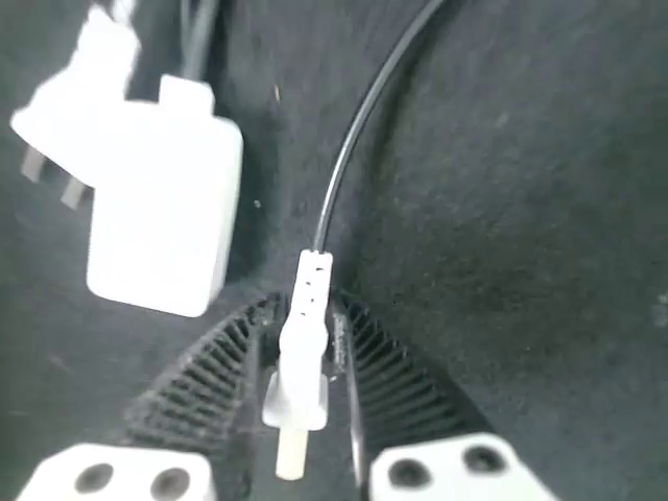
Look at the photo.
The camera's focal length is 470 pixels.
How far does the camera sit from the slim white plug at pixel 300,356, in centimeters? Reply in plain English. Looking through the camera, the slim white plug at pixel 300,356 is about 11.8 cm away.
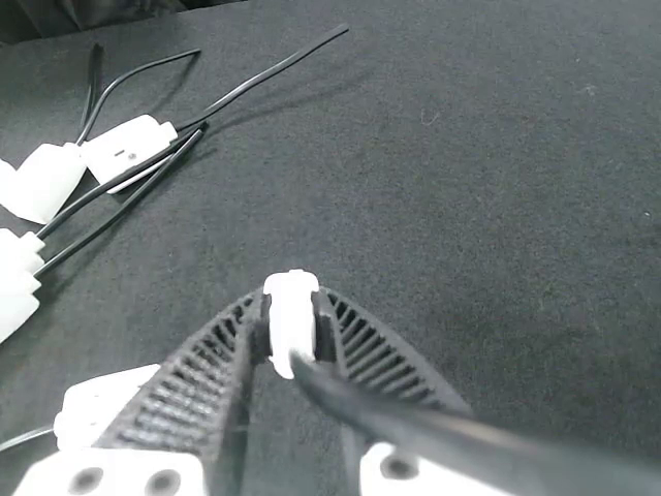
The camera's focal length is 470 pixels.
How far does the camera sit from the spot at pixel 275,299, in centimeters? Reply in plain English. Looking through the camera, the spot at pixel 275,299 is about 13.1 cm away.
